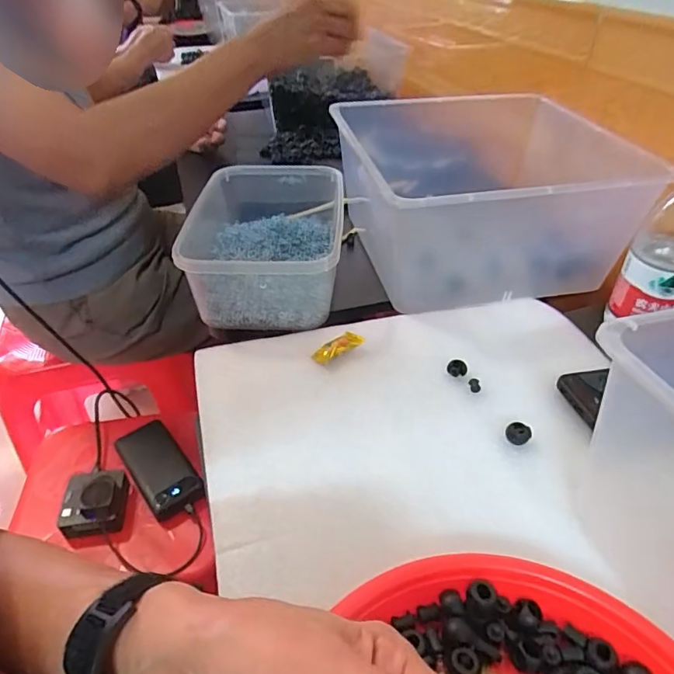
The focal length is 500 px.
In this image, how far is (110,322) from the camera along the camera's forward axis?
0.813 metres

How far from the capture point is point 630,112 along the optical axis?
1.870ft

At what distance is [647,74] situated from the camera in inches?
20.80

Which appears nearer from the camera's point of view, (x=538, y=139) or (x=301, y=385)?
(x=301, y=385)

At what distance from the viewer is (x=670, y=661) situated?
10.32 inches

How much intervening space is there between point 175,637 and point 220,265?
0.322 meters

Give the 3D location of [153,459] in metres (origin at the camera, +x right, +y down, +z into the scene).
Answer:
(-0.257, 0.171, 0.701)

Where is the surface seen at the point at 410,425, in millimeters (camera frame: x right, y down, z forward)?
(60, 72, 412)

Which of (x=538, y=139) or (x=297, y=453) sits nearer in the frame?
(x=297, y=453)

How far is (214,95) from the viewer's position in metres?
0.544

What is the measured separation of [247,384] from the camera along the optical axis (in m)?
0.455

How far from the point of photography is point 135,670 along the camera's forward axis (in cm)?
19.9

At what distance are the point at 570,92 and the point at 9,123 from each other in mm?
706

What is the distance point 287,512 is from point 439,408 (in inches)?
6.05

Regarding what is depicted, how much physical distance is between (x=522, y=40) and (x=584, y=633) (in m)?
0.742

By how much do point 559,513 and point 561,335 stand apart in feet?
0.650

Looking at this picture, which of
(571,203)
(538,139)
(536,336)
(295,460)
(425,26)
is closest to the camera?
(295,460)

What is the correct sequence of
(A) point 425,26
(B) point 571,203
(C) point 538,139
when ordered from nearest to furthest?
(B) point 571,203 → (C) point 538,139 → (A) point 425,26

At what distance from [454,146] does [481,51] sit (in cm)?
19.8

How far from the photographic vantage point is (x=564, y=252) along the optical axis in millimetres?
589

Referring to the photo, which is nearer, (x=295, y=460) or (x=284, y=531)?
(x=284, y=531)

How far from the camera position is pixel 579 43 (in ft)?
2.029

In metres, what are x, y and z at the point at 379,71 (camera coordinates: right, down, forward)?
(0.085, -0.530, 1.002)
